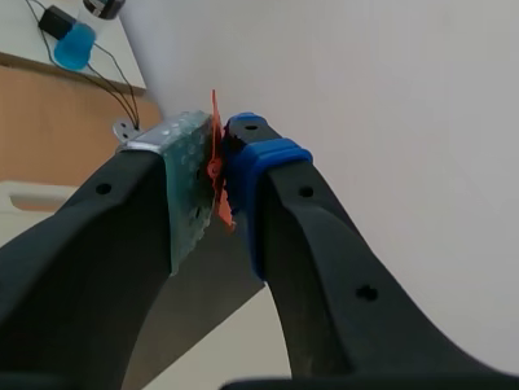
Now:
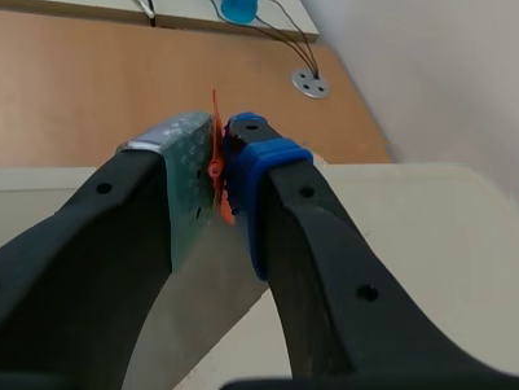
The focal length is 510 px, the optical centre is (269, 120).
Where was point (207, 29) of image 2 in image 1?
[37, 70]
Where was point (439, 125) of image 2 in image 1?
hidden
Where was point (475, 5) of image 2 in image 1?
[272, 86]
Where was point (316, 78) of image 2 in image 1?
[137, 129]
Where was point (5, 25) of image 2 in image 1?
out of view
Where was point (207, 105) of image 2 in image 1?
[25, 142]
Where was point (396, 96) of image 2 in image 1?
hidden
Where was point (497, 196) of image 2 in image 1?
hidden
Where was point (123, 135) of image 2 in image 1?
out of view
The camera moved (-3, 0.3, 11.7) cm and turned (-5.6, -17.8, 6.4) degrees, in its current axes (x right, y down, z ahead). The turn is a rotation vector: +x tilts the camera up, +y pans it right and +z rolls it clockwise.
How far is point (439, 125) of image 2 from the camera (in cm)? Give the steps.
Same point in image 1: hidden, so can't triangulate
Depth by eye: about 77.8 cm
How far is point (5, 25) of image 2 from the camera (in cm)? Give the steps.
Same point in image 1: out of view, so can't triangulate
Depth by eye: about 73.5 cm
